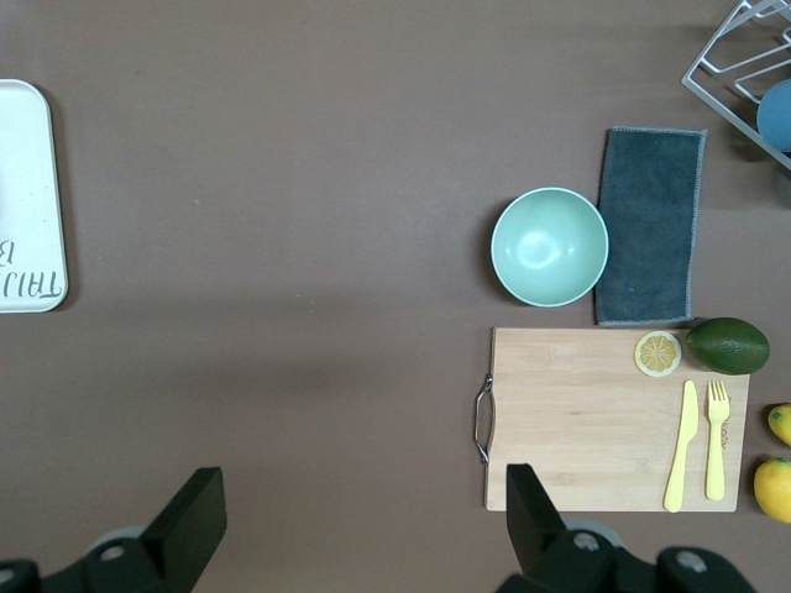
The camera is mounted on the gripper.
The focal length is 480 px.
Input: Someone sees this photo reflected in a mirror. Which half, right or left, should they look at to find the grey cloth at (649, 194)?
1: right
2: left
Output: 2: left
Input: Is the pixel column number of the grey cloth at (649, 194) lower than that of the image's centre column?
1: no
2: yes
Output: 1: no
